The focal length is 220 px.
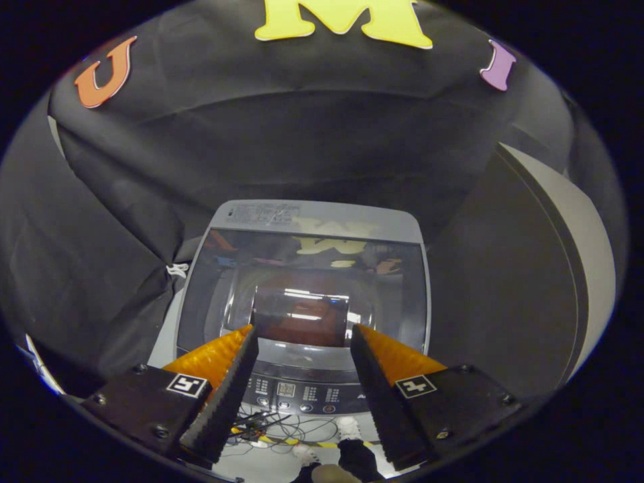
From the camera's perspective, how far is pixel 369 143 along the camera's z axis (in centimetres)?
51.1

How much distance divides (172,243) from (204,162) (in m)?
0.596

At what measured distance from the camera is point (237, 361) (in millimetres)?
95

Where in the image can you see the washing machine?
[303, 295]

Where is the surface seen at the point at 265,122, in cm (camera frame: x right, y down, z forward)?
(-13.1, -33.5, 43.8)

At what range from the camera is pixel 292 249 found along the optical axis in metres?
0.317

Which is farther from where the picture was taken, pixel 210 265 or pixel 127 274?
pixel 127 274

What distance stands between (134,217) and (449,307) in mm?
1059

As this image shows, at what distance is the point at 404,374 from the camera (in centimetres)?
8.1

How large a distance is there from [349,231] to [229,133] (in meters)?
0.436

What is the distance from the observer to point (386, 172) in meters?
0.615

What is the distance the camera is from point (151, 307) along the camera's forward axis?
0.871 m

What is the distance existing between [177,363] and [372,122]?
1.943 ft

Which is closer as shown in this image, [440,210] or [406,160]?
[406,160]

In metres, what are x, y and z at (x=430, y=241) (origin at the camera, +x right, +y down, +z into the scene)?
(0.539, 0.000, 0.979)

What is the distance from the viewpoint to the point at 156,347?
790 mm

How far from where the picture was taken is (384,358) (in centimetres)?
10.1

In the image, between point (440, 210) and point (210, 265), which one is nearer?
point (210, 265)
